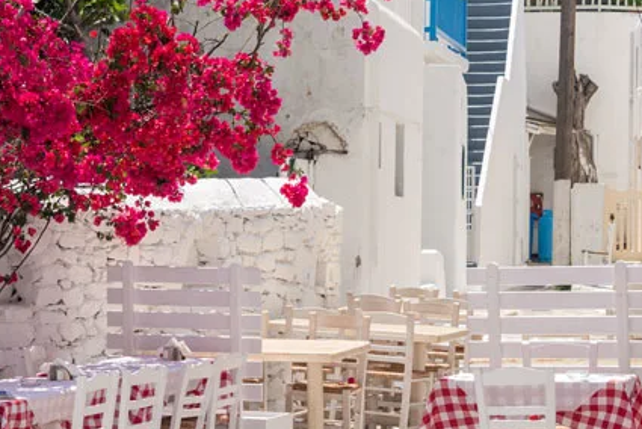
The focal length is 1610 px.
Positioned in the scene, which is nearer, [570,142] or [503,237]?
[570,142]

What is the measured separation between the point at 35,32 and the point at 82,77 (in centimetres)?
44

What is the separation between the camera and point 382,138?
21689 millimetres

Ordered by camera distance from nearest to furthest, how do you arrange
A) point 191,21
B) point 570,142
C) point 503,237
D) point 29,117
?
point 29,117, point 191,21, point 570,142, point 503,237

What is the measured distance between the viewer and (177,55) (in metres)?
10.3

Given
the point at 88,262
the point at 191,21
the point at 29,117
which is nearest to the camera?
the point at 29,117

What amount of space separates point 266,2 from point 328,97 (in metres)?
8.65

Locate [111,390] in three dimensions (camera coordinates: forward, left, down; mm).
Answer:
(9396, 1232, 1035)

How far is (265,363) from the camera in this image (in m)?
14.6

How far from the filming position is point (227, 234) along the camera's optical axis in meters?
16.3

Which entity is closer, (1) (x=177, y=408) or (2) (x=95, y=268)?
(1) (x=177, y=408)

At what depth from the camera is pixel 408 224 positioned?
77.6ft

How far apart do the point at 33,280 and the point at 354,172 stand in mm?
8337

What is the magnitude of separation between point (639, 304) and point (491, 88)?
72.2 feet

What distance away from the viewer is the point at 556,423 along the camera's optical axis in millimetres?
9556

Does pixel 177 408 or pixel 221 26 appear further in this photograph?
pixel 221 26

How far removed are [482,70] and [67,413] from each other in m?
23.7

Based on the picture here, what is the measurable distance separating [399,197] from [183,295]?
35.5 feet

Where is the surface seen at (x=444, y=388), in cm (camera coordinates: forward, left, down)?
(959, -73, 103)

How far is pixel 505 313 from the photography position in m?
10.5

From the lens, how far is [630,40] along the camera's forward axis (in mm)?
39531

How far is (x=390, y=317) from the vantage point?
1475cm

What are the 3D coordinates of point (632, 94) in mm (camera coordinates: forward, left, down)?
(39924, -7538, -2925)
